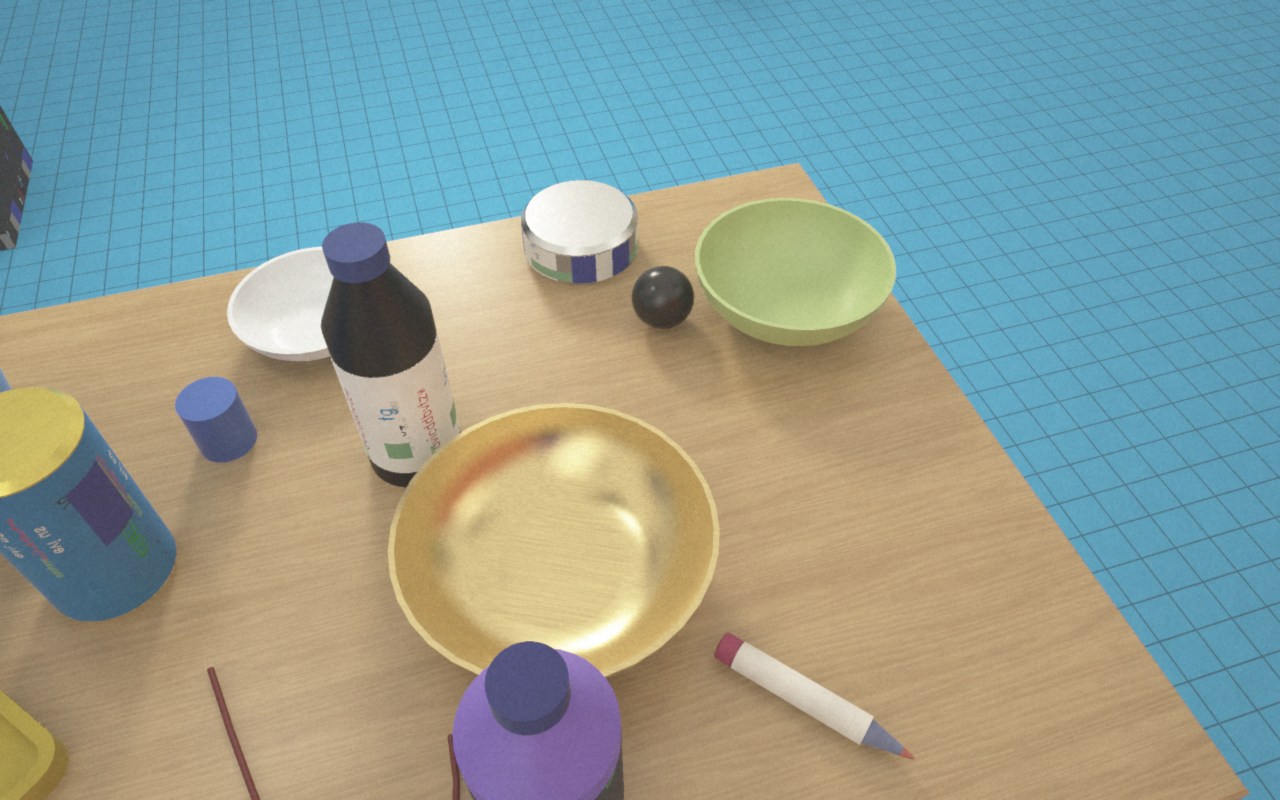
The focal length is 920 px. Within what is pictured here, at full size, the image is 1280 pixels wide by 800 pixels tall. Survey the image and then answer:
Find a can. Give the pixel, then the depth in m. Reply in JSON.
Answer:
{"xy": [75, 511], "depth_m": 0.434}

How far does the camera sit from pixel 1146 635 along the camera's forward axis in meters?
1.145

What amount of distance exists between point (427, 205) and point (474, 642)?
1365 mm

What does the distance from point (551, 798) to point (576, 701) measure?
0.035 metres

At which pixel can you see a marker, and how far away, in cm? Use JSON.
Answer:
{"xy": [806, 695], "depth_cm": 45.3}

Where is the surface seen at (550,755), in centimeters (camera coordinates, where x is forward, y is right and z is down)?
(33.6, -3.3, 12.9)

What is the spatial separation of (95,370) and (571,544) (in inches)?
13.84

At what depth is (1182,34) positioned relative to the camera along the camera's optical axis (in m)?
2.112

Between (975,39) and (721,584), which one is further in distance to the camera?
(975,39)

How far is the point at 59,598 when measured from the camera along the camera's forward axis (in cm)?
47.2

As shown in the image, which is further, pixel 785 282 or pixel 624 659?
pixel 785 282

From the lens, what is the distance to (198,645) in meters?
0.486

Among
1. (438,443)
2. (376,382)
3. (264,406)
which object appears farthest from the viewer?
(264,406)

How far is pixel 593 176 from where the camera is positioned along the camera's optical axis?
1765mm

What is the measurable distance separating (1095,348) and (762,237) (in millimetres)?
1016

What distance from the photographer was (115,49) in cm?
208.0

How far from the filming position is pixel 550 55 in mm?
2058

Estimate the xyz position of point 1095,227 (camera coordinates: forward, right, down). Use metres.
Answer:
(1.662, 0.819, -0.310)

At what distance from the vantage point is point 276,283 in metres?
0.648
